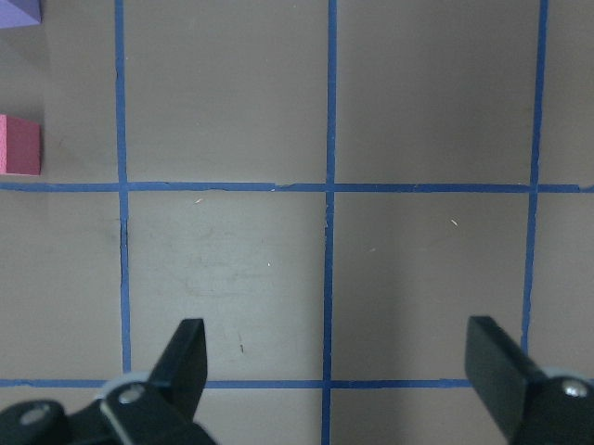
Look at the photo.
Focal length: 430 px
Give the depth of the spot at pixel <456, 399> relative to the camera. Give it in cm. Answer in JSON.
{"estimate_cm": 53.2}
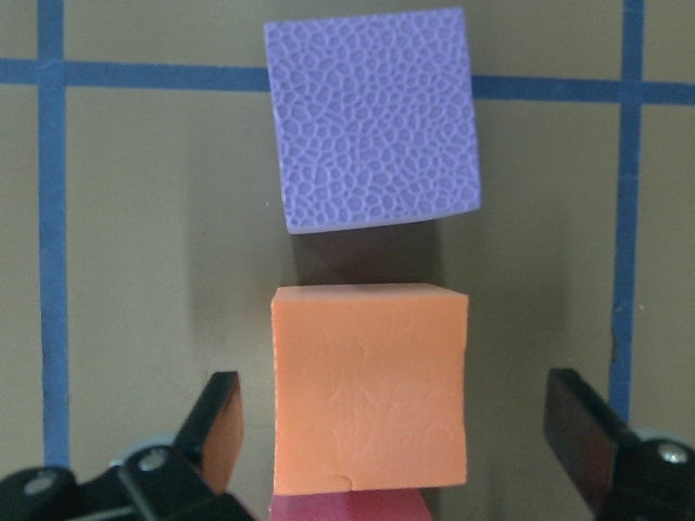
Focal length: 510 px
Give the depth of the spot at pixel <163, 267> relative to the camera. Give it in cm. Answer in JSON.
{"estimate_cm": 20.5}
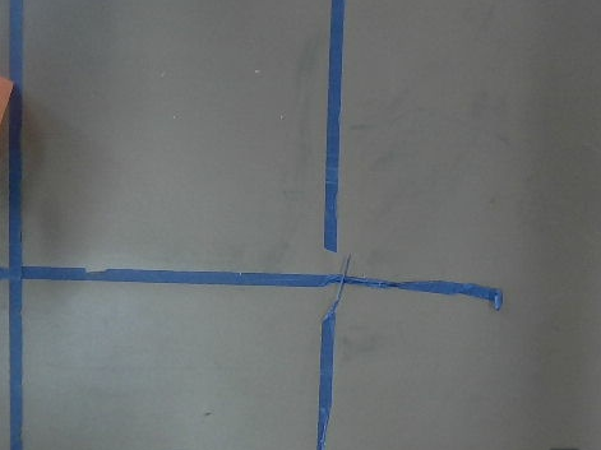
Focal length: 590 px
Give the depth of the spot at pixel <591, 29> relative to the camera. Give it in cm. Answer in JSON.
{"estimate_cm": 44.8}
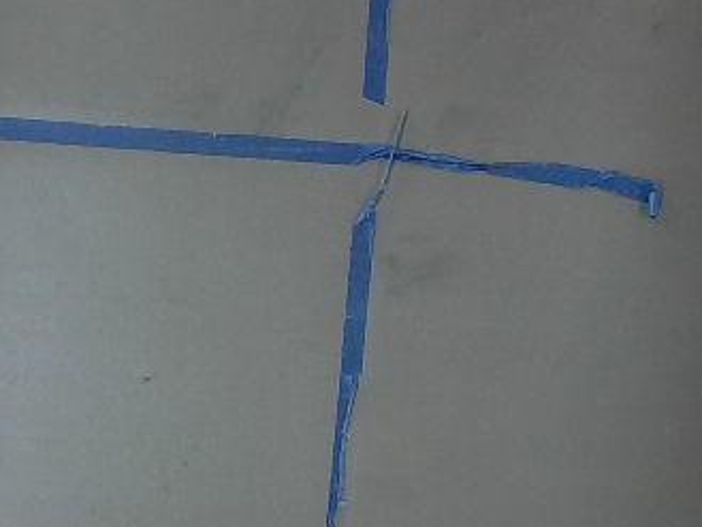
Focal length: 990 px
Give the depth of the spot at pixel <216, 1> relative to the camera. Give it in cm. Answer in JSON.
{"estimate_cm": 42.7}
